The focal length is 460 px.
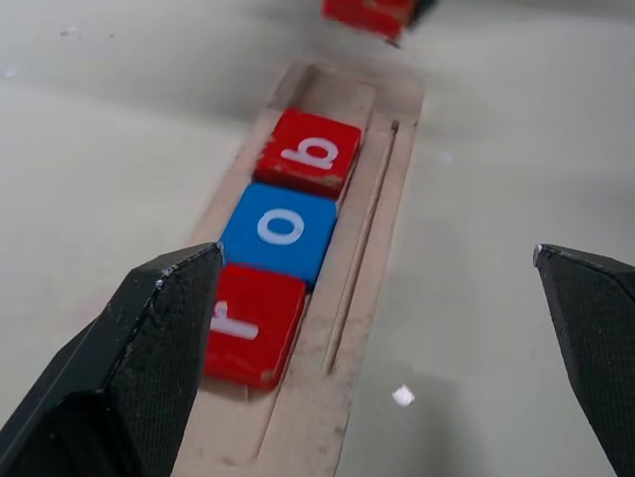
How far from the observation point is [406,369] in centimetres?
12.6

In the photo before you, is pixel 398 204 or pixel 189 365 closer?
pixel 189 365

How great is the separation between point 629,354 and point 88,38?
24.3 cm

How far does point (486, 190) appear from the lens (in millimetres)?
166

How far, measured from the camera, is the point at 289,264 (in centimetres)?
13.5

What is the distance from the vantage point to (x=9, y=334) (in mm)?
133

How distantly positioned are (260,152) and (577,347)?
124 millimetres

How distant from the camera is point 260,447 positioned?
0.360ft

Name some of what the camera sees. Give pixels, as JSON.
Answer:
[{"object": "desk", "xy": [106, 85]}]

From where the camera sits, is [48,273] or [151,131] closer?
[48,273]

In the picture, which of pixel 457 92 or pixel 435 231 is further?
pixel 457 92

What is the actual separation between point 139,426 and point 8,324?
0.305ft

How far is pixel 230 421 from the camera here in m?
0.113

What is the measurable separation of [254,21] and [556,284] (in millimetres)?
199

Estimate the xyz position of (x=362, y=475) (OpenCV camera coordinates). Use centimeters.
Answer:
(1.1, 5.7, 11.0)

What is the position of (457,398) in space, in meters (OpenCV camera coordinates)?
(0.038, 0.043, 0.122)

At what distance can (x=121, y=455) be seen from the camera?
6.4 centimetres

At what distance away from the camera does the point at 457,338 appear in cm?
13.2
